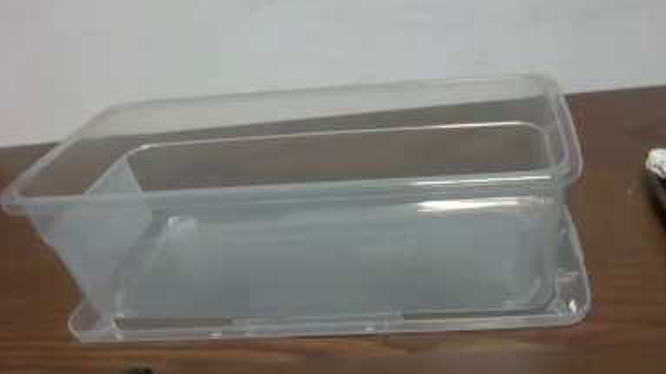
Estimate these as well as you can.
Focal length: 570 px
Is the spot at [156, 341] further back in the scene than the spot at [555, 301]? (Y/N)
Y
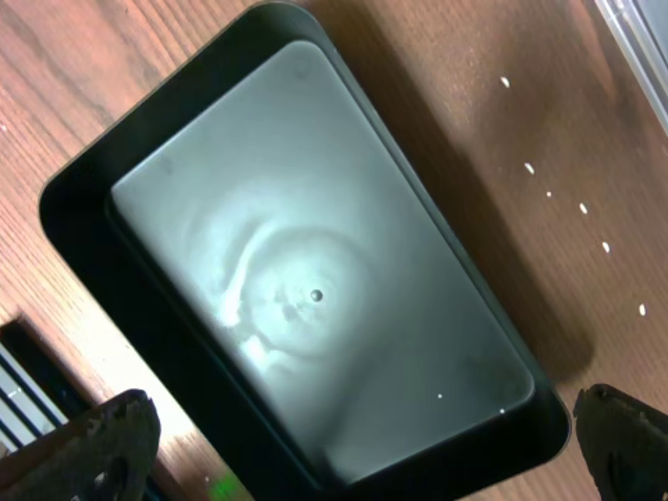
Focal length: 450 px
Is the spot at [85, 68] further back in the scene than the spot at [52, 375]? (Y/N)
N
